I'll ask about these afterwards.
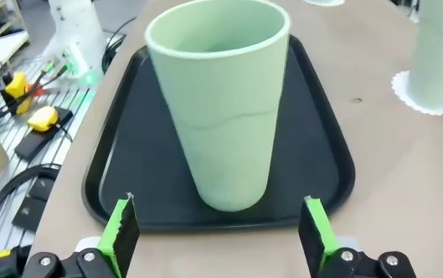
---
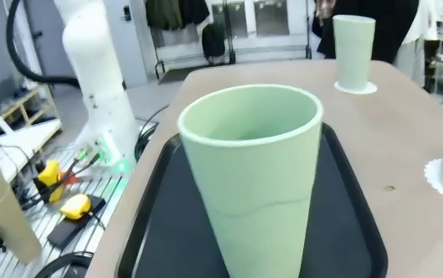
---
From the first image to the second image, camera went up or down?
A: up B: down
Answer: A
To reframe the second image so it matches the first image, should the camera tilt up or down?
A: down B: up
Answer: A
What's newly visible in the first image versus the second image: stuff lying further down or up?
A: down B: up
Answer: A
